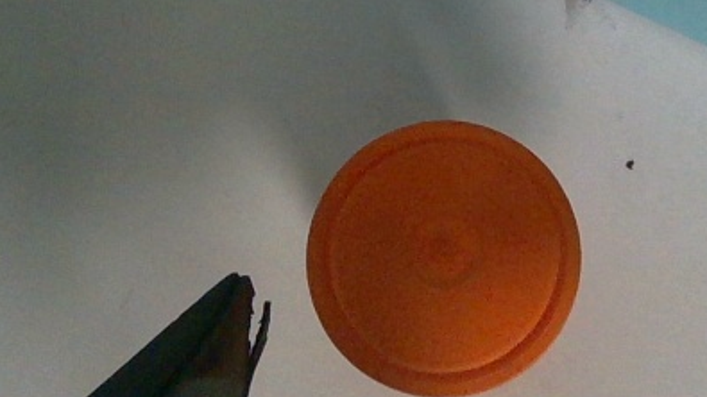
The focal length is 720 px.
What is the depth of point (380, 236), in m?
0.117
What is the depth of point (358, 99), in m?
0.208
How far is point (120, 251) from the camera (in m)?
0.194
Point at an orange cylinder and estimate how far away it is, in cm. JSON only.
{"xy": [441, 256], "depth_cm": 11.7}
